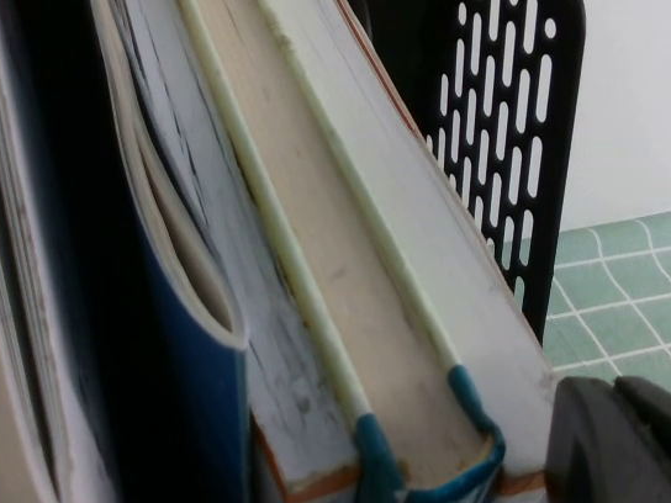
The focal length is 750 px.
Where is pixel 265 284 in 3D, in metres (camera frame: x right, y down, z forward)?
(-0.015, 0.007, 0.157)

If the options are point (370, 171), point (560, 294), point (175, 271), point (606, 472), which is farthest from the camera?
point (560, 294)

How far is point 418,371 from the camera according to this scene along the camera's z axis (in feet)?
0.474

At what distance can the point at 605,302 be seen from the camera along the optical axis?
2.042 feet

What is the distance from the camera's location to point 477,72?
40.4 cm

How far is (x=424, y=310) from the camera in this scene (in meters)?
0.152

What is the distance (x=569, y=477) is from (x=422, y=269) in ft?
0.206

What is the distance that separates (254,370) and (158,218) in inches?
1.33

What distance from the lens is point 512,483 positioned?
130 millimetres

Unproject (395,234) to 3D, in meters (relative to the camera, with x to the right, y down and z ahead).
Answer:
(0.013, -0.004, 0.166)

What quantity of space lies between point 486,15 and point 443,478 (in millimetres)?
305

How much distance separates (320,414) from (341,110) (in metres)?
0.091

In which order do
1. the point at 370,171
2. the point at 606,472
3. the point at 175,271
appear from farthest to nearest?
1. the point at 370,171
2. the point at 175,271
3. the point at 606,472

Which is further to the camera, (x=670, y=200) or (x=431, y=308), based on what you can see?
(x=670, y=200)

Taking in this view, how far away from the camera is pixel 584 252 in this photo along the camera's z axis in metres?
0.663

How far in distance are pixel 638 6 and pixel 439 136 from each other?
16.8 cm

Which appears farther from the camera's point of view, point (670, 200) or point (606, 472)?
point (670, 200)

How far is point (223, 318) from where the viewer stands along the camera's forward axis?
0.404ft

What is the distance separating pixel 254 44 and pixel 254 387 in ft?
0.382

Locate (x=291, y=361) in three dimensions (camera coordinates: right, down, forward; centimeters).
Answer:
(-0.8, 2.1, 14.4)

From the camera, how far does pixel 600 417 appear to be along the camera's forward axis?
0.326ft

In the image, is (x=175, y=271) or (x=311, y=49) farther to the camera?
(x=311, y=49)

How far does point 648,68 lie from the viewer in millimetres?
543
